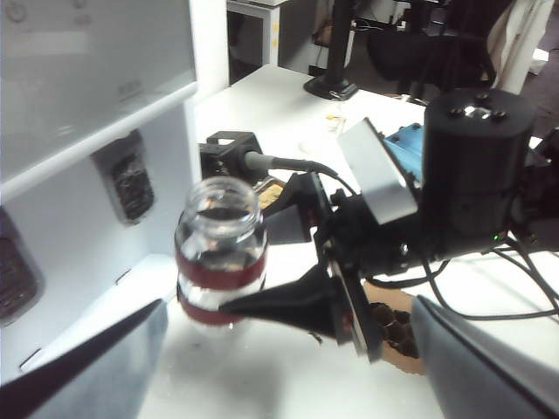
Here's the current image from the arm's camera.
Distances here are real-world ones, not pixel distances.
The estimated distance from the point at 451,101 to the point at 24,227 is eleven inches.
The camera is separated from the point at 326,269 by ten inches.
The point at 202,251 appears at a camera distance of ten inches.
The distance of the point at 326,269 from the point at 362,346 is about two inches.
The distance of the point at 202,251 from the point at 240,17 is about sixty inches.
